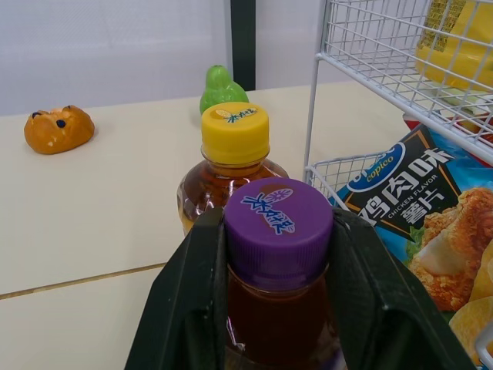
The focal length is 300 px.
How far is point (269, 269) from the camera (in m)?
0.077
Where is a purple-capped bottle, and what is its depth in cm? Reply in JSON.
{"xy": [278, 219], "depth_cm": 8.1}
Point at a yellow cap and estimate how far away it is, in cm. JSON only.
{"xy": [235, 127], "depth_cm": 12.3}
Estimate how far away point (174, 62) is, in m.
0.670
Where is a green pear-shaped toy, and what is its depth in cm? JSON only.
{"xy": [221, 89], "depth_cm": 43.7}
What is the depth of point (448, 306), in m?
0.161
